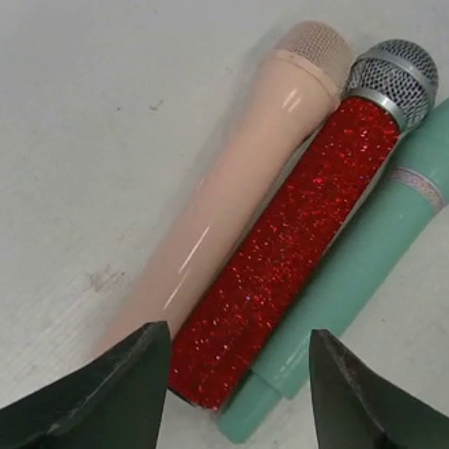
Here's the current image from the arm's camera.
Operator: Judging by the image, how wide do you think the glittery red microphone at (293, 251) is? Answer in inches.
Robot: 1.6
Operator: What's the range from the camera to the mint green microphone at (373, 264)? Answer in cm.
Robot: 29.0
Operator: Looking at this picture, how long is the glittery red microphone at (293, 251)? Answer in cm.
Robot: 22.4
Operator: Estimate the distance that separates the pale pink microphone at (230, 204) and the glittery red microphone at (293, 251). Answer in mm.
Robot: 40
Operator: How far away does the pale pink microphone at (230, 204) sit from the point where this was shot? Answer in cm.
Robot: 27.6
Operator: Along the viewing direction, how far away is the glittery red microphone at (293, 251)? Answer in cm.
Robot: 27.8
